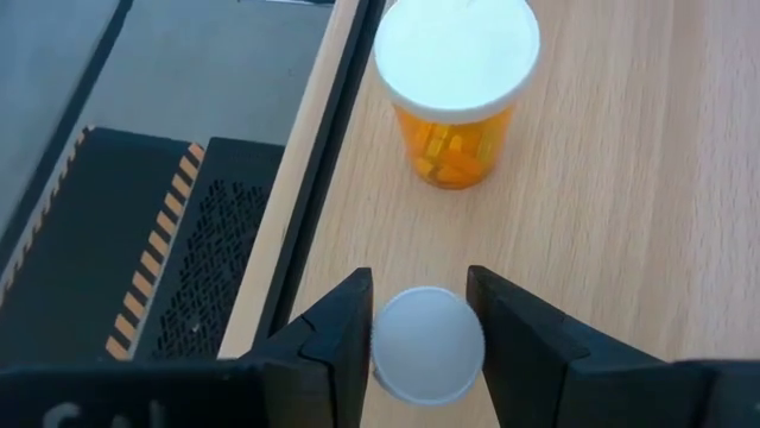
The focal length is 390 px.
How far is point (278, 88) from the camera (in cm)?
126.2
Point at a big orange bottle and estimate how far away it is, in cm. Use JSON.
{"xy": [455, 71], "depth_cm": 9.8}
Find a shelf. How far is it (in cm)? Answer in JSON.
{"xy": [618, 178], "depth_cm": 15.0}
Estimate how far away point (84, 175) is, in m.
1.272
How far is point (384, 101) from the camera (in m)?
0.175
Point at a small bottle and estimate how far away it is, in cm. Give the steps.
Position in the image: (429, 346)
Edge pixels: (372, 346), (485, 346)
Size in pixels = 485 - 372 = 113 px
Physical size ≈ 2.4 cm
Distance from the camera = focal length * physical size / size in pixels = 390 * 2.4 / 113 = 8.3 cm
